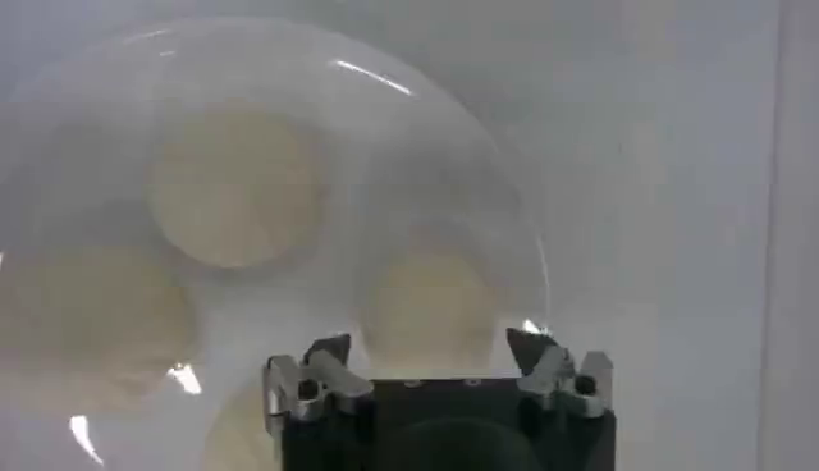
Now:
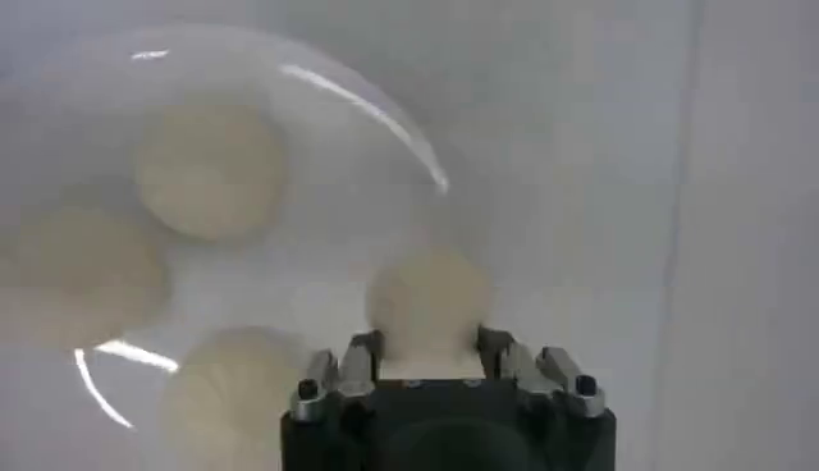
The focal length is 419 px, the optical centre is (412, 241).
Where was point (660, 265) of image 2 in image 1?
[762, 267]
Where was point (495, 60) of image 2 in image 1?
[559, 37]
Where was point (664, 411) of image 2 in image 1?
[777, 440]
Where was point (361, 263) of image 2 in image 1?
[417, 286]
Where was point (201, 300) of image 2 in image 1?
[233, 342]
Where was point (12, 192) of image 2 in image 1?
[7, 229]
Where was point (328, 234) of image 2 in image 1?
[376, 255]
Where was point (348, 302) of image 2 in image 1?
[404, 334]
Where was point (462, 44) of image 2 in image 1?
[519, 20]
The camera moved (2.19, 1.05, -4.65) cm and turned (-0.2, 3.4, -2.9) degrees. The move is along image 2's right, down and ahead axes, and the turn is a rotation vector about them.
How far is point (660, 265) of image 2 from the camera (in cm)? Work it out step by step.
Match in image 1: (762, 267)
Lens distortion: small
Without the rotation = (762, 267) rotated by (0.2, -3.4, 2.9) degrees = (720, 281)
Shift in x = 720 - 660 = 60 px
Pixels from centre = 720 - 412 = 308 px
Depth = (focal length × move right - pixels from centre × move ahead) / shift = (419 × 2.19 - 308 × (-4.65)) / 60 = (917.61 - (-1432.2)) / 60 = 2349.81 / 60 = 39.2 cm
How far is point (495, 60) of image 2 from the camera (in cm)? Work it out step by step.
Match in image 1: (559, 37)
Lens distortion: small
Without the rotation = (559, 37) rotated by (0.2, -3.4, 2.9) degrees = (542, 46)
Shift in x = 542 - 495 = 47 px
Pixels from centre = 542 - 412 = 130 px
Depth = (focal length × move right - pixels from centre × move ahead) / shift = (419 × 2.19 - 130 × (-4.65)) / 47 = (917.61 - (-604.5)) / 47 = 1522.11 / 47 = 32.4 cm
